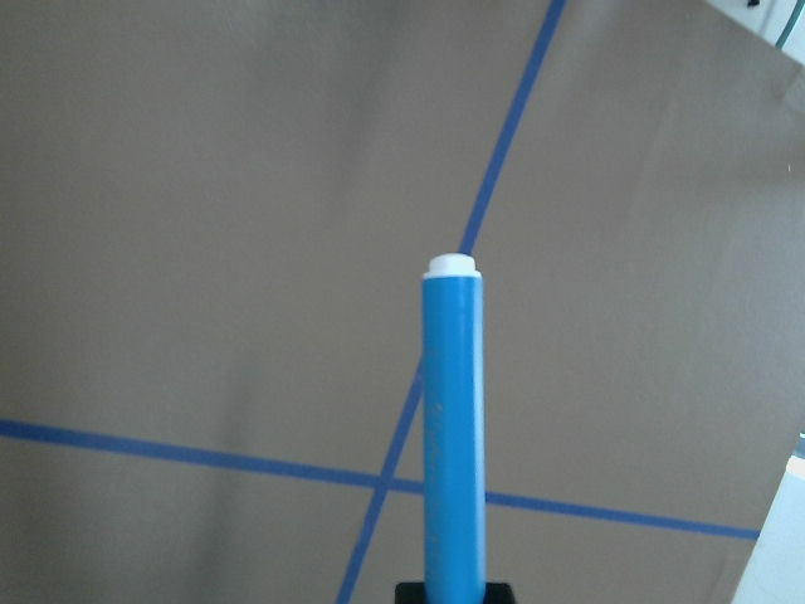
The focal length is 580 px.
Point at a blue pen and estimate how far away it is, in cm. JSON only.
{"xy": [450, 283], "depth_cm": 12.9}
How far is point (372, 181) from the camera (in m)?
0.36
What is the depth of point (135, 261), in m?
0.32
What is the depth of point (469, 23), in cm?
36.2
